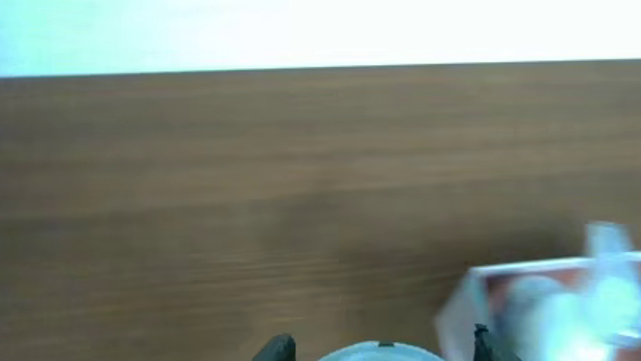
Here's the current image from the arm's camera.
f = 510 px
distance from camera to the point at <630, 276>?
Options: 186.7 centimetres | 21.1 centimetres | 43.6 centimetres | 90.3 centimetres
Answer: 21.1 centimetres
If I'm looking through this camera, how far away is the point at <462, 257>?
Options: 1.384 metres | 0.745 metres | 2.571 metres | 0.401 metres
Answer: 0.401 metres
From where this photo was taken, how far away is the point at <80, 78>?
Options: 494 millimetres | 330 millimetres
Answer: 494 millimetres
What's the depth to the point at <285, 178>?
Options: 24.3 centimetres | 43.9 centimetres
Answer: 43.9 centimetres
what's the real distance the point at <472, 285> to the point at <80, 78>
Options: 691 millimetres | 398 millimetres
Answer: 398 millimetres
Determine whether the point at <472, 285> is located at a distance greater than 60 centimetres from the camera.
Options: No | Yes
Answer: No
